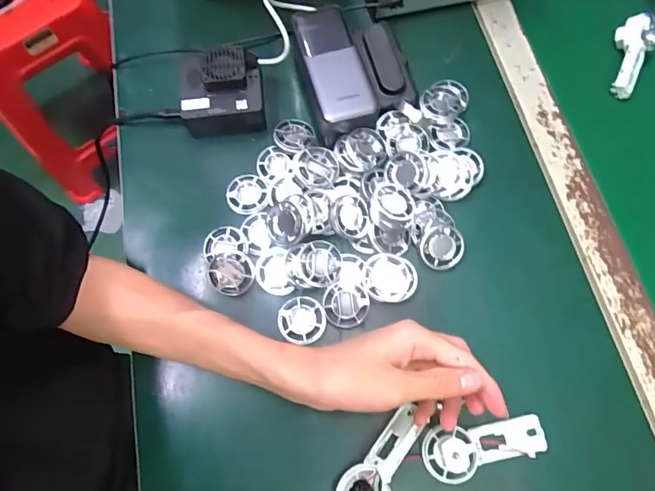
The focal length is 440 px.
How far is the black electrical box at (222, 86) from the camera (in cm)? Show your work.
Edges: (222, 45), (222, 135)
Physical size ≈ 8.9 cm
Apparent size = 135 - 45 = 90 px
Distance from the camera = focal length * physical size / apparent size = 440 * 8.9 / 90 = 43.5 cm
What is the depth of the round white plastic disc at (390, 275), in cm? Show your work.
Edges: (364, 278), (417, 278)
Physical size ≈ 4.6 cm
Apparent size = 417 - 364 = 53 px
Distance from the camera = focal length * physical size / apparent size = 440 * 4.6 / 53 = 38.2 cm
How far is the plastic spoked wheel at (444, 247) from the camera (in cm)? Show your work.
Edges: (418, 247), (464, 247)
Physical size ≈ 4.1 cm
Apparent size = 464 - 418 = 46 px
Distance from the camera = focal length * physical size / apparent size = 440 * 4.1 / 46 = 39.2 cm
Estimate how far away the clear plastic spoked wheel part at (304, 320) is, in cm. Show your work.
Edges: (277, 320), (326, 320)
Physical size ≈ 4.2 cm
Apparent size = 326 - 277 = 49 px
Distance from the camera = focal length * physical size / apparent size = 440 * 4.2 / 49 = 37.7 cm
